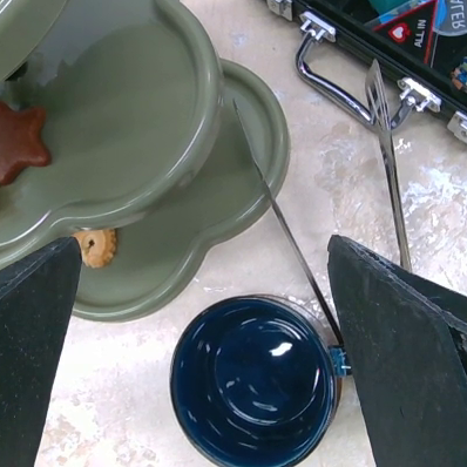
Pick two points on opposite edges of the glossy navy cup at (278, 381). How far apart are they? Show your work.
True size ≈ 9.0 cm
Edge pixels: (170, 381), (340, 381)
Size in the image = 340 - 170 = 170 px
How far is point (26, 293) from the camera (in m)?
0.107
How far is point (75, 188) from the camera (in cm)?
25.4
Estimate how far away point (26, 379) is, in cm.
10.8
